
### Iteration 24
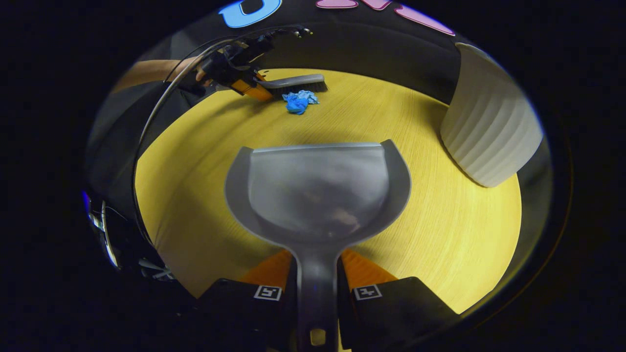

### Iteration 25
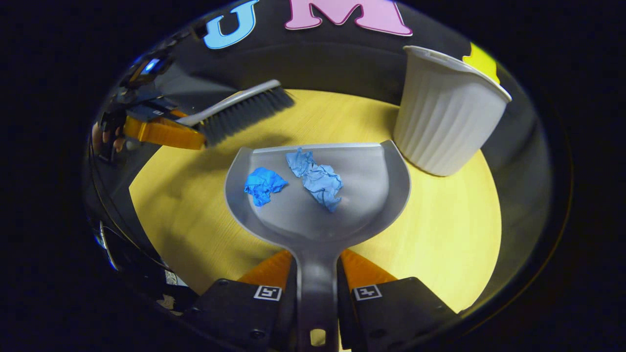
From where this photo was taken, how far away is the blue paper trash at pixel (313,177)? 18.2 centimetres
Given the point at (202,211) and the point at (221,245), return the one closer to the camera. the point at (221,245)
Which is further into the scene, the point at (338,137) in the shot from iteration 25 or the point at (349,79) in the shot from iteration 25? the point at (349,79) in the shot from iteration 25
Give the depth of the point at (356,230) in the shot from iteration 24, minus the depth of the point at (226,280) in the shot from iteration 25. 8.2 centimetres
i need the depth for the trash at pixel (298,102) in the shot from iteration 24 24.7 centimetres
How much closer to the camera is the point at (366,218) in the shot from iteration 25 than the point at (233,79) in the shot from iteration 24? 4.3 centimetres
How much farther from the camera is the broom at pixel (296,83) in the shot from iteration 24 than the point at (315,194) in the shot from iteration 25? 9.0 centimetres
